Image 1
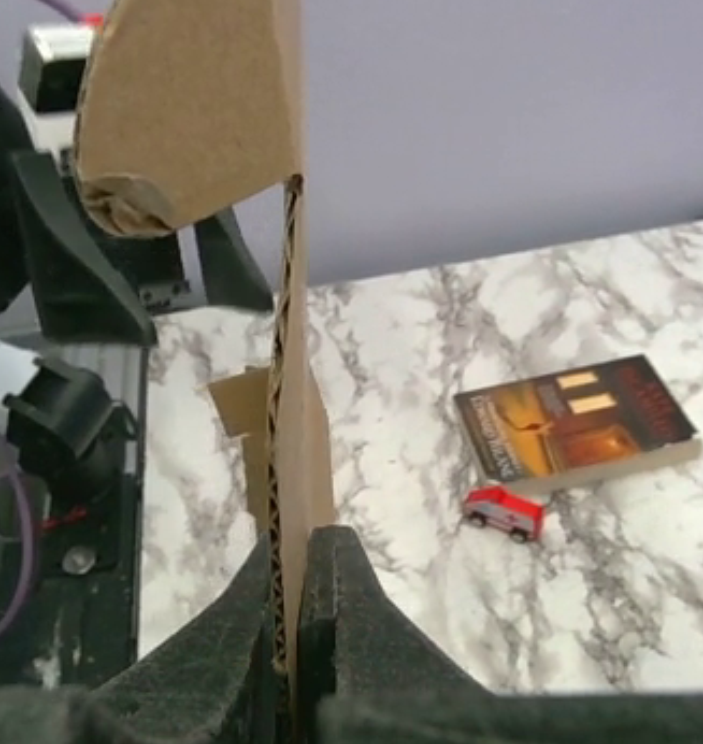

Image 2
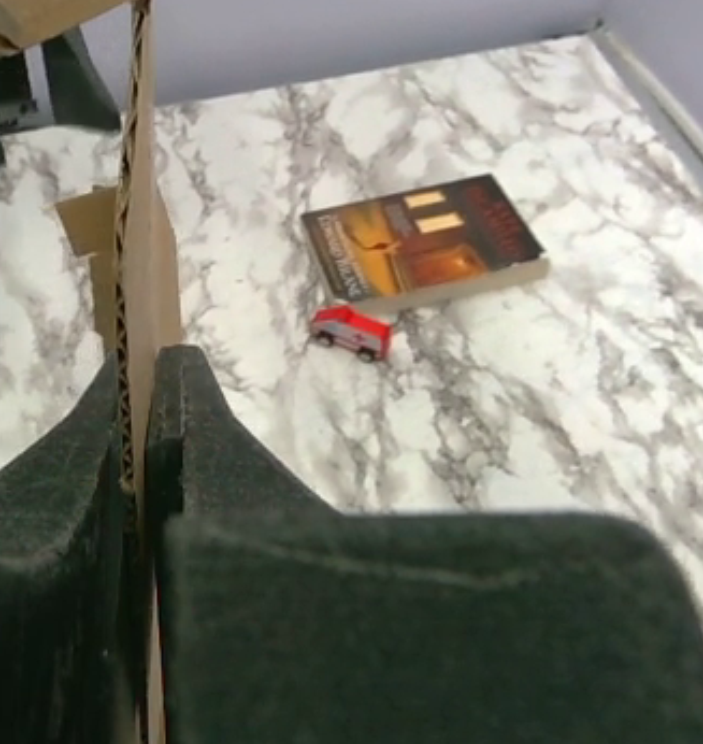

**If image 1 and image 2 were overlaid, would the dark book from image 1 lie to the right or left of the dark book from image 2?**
Right

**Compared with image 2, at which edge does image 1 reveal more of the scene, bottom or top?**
Top

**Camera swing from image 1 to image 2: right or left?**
Right

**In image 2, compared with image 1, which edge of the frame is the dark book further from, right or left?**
Right

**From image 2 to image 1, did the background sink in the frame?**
Yes

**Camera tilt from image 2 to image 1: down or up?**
Up

